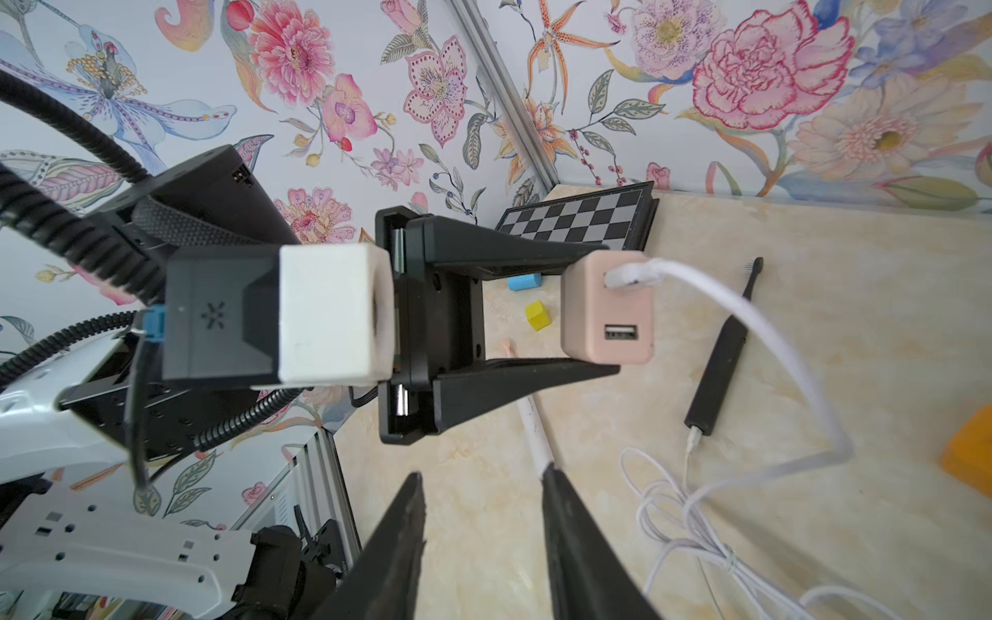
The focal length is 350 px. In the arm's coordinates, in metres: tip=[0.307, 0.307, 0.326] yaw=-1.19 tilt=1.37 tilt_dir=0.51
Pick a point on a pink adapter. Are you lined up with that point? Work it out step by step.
Pink adapter: pixel (607, 317)
Going straight down, the gripper lands: below the picture
Gap right in the picture ~ 0.044 m
Gap up in the picture ~ 0.059 m
Picture right, in the arm's axes = (cos(yaw), sin(yaw)) = (cos(-1.19), sin(-1.19)) = (0.372, -0.928)
Picture up, in the arm's axes = (-sin(yaw), cos(yaw)) = (0.928, 0.372)
Move = gap right * picture right + gap up * picture up = 0.044 * (0.372, -0.928) + 0.059 * (0.928, 0.372) = (0.071, -0.019) m
Goal = tip + move = (0.307, 0.307) + (0.071, -0.019) = (0.378, 0.288) m
Distance to move = sqrt(0.071**2 + (-0.019)**2) = 0.073 m
Lined up (within 0.02 m)? 0.073 >= 0.02, so no
